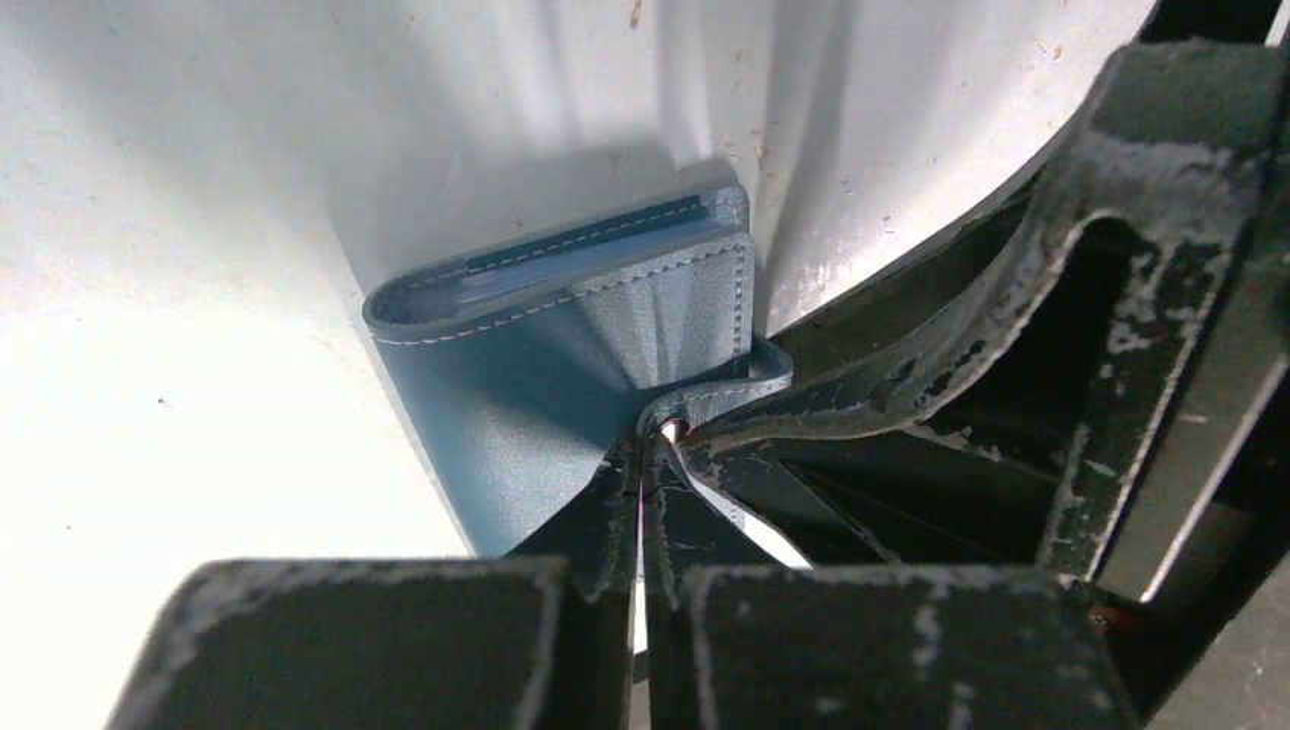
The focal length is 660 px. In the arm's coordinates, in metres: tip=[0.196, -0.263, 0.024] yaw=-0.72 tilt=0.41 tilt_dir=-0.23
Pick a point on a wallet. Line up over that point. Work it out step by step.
Wallet: at (533, 380)
Where the gripper would land: (617, 400)
Gap right in the image ≈ -0.021 m
Gap up in the image ≈ 0.024 m
Image right, in the arm's axes = (cos(yaw), sin(yaw)) = (cos(-0.72), sin(-0.72)) = (0.752, -0.659)
Image up, in the arm's axes = (-sin(yaw), cos(yaw)) = (0.659, 0.752)
Move = gap right * image right + gap up * image up = -0.021 * (0.752, -0.659) + 0.024 * (0.659, 0.752) = (0.000, 0.032) m
New position = tip + move = (0.196, -0.263) + (0.000, 0.032) = (0.196, -0.231) m
Length of the move = sqrt(0.000^2 + 0.032^2) = 0.032 m
Lined up to begin with (within 0.02 m)? 0.032 >= 0.02, so no
